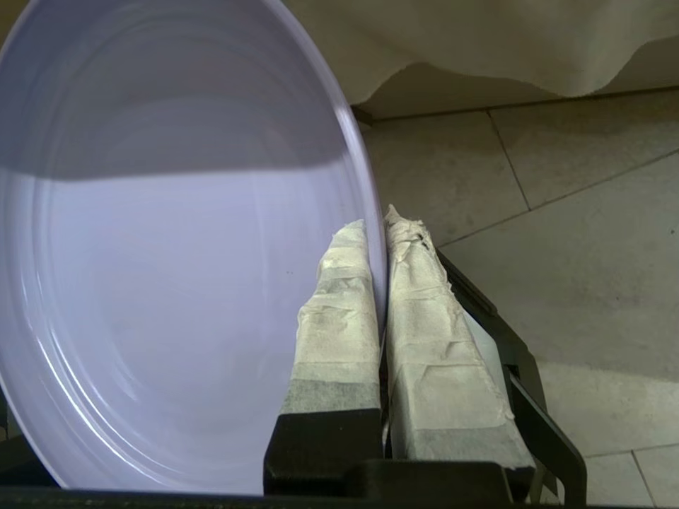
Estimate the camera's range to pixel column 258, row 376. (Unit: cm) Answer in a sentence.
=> The range from the camera to pixel column 258, row 376 is 17 centimetres.
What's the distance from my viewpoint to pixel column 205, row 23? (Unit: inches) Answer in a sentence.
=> In this image, the depth of pixel column 205, row 23 is roughly 6 inches.
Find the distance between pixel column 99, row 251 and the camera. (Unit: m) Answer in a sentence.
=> Pixel column 99, row 251 has a depth from the camera of 0.20 metres.
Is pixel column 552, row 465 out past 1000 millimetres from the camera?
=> No
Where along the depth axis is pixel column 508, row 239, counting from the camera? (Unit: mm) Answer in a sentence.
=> From the lens, pixel column 508, row 239 is about 648 millimetres away.
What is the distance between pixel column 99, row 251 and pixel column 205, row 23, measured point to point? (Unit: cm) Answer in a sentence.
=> A string stretched from pixel column 99, row 251 to pixel column 205, row 23 would measure 11 centimetres.
